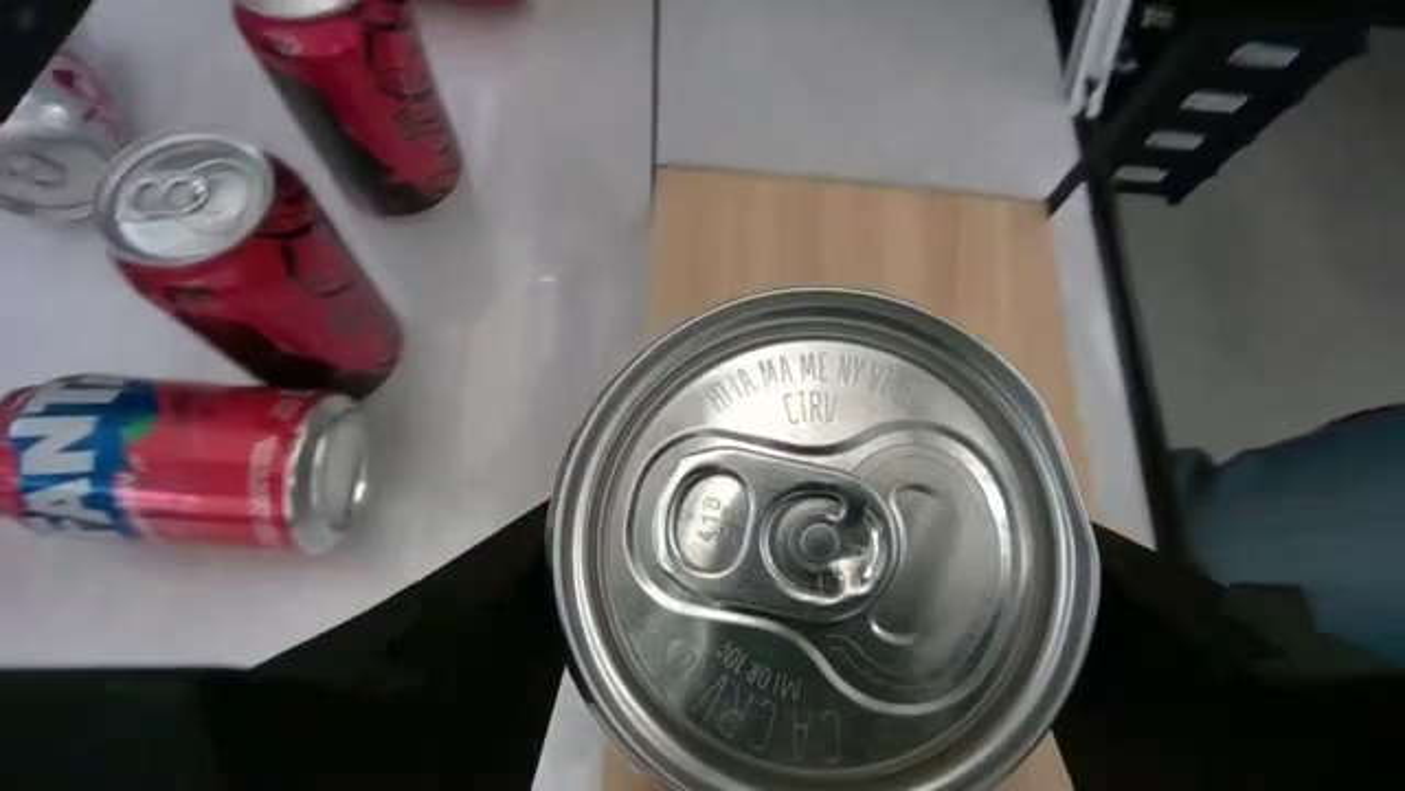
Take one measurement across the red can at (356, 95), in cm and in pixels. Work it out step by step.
True span ≈ 5.9 cm
Edge pixels: (296, 116), (429, 72)
Span in pixels = √((429 - 296)² + (116 - 72)²) = 140 px
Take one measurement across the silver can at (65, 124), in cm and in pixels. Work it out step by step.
True span ≈ 7.6 cm
Edge pixels: (25, 214), (91, 67)
Span in pixels = √((91 - 25)² + (214 - 67)²) = 161 px
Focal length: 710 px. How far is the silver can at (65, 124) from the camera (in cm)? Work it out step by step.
Depth = focal length · true span / span in pixels = 710 · 7.6 / 161 = 33.5 cm
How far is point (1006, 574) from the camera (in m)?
0.07
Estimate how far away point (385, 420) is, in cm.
33.1
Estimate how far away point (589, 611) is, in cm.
7.7
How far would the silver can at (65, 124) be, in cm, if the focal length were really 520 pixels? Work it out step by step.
Depth = focal length · true span / span in pixels = 520 · 7.6 / 161 = 24.5 cm
